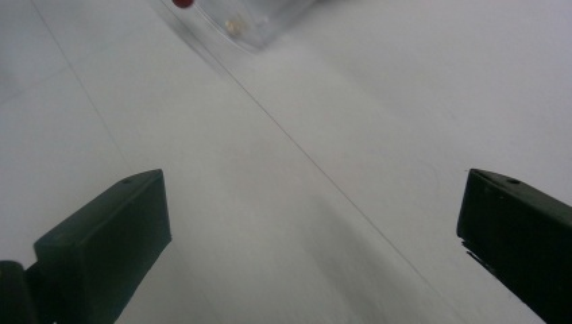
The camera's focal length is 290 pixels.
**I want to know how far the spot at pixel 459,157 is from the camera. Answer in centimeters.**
The spot at pixel 459,157 appears at a camera distance of 17.2 centimeters.

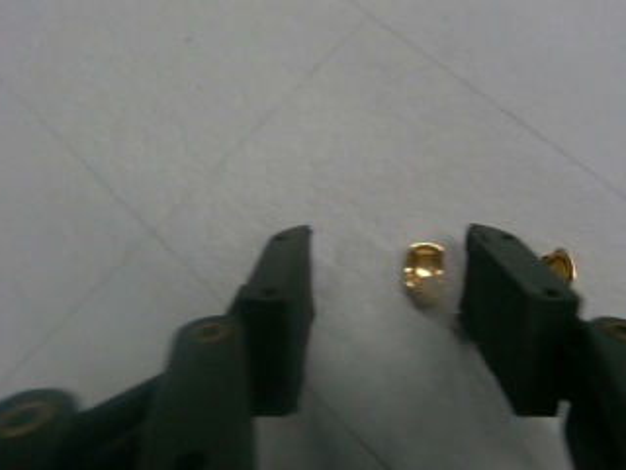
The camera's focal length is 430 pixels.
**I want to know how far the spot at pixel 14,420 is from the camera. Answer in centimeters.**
The spot at pixel 14,420 appears at a camera distance of 5.6 centimeters.

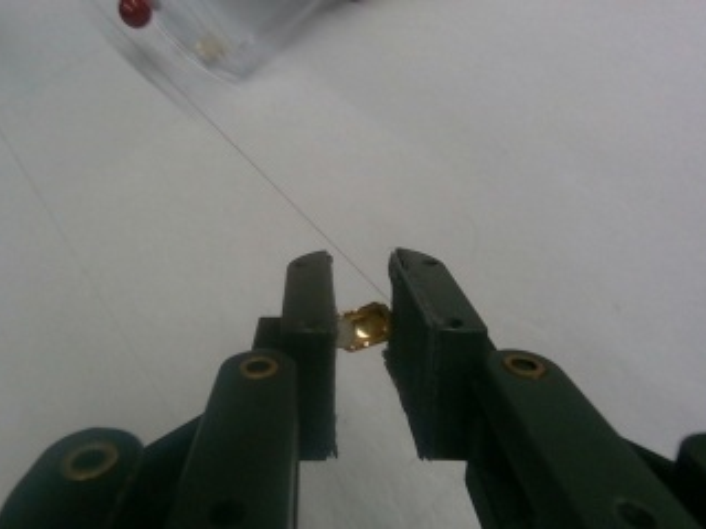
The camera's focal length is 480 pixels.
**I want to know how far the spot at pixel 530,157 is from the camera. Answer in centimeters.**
The spot at pixel 530,157 appears at a camera distance of 21.9 centimeters.

